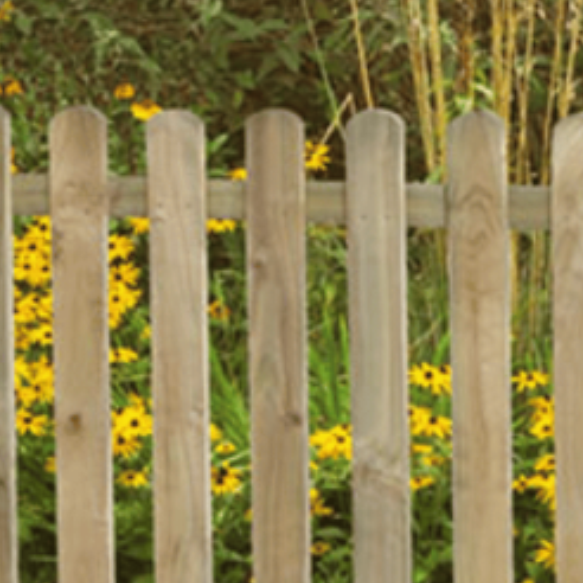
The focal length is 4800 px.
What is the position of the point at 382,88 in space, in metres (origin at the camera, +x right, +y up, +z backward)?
(0.27, 0.59, -14.01)

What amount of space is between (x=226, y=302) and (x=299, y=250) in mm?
2992

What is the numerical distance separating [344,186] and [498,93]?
180 cm

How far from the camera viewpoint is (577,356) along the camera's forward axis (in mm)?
9182

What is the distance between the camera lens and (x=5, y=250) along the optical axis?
31.5 feet

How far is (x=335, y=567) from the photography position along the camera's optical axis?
9994mm

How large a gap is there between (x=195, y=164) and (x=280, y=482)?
644 mm

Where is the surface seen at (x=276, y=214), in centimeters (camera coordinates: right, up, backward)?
(-3, 15, -936)

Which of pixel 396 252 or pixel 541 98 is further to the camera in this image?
pixel 541 98

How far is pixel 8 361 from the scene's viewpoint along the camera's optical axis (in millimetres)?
9613

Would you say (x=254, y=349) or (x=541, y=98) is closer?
(x=254, y=349)

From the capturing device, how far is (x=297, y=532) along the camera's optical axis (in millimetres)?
9418

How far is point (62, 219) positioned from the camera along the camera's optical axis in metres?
9.51

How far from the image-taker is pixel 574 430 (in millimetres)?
9212

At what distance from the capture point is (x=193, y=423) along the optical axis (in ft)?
31.0

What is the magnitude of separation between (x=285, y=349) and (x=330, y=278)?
2581 millimetres

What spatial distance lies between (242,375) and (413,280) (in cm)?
59

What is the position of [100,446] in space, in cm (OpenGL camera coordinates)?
(-38, -31, -951)

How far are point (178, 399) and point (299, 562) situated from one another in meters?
0.40

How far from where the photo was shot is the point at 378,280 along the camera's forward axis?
9.30m
